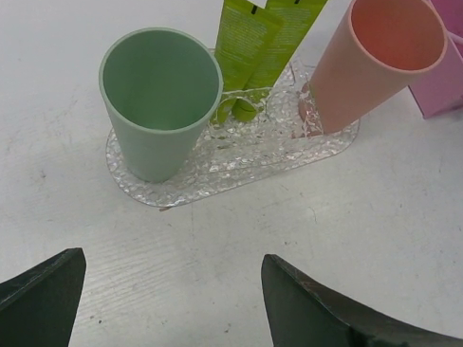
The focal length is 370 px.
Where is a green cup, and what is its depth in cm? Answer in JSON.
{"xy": [161, 84], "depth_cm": 32.3}
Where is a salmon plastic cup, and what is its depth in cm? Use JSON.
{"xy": [389, 40], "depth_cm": 34.8}
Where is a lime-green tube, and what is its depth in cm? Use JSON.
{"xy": [298, 11], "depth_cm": 27.5}
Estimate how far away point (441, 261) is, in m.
0.399
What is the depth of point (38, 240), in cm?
35.1
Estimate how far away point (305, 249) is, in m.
0.382
